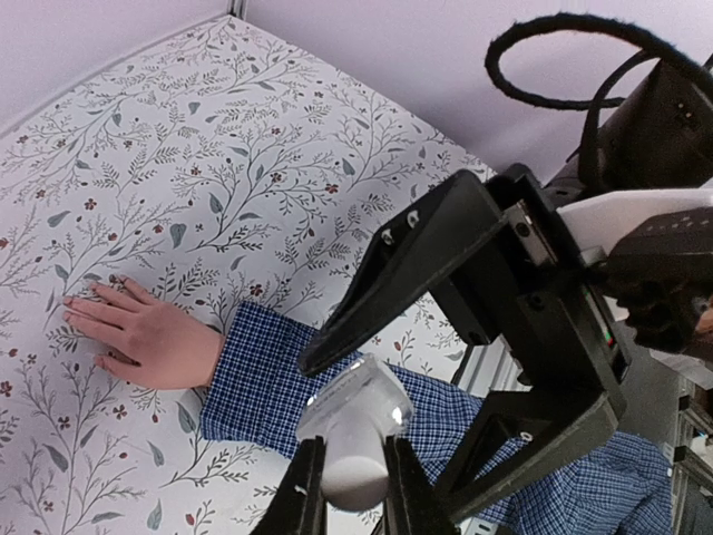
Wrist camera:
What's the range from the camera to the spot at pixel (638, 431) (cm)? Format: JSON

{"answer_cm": 46.2}

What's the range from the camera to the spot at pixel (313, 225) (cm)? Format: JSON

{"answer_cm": 46.3}

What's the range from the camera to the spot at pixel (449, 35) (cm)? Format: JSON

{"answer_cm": 55.8}

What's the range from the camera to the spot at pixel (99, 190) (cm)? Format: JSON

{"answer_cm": 39.3}

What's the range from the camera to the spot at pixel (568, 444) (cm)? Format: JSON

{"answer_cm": 11.2}

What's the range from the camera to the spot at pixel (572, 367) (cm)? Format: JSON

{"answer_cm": 12.4}

